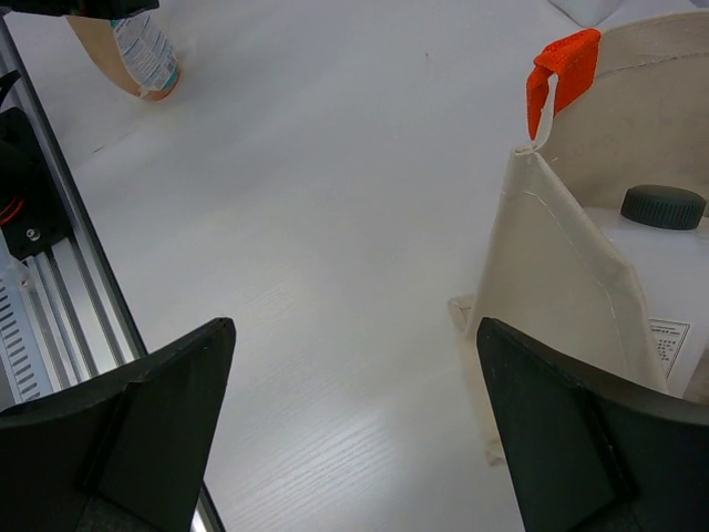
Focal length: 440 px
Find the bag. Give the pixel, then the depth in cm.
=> (576, 288), 20.1 centimetres
